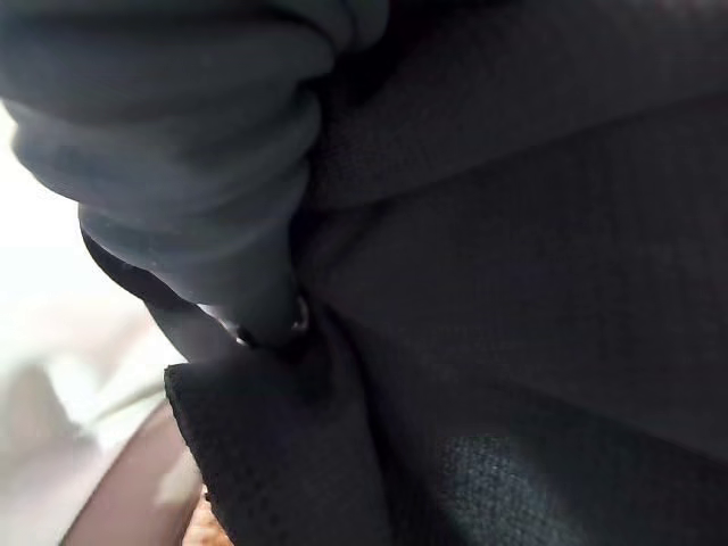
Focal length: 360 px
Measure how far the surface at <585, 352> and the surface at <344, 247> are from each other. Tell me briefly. Approximately 47 millimeters.
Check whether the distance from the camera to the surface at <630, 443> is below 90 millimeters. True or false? true
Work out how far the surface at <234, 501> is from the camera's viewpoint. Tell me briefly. Estimated at 71 millimeters.
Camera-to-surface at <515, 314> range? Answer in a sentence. The surface at <515, 314> sits about 66 millimeters away.
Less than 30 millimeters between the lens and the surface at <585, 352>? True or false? false
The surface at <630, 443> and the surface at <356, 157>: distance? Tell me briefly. 71 millimeters or so.
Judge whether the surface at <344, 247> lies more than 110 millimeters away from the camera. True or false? false
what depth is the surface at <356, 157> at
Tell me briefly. 69 millimeters or so.
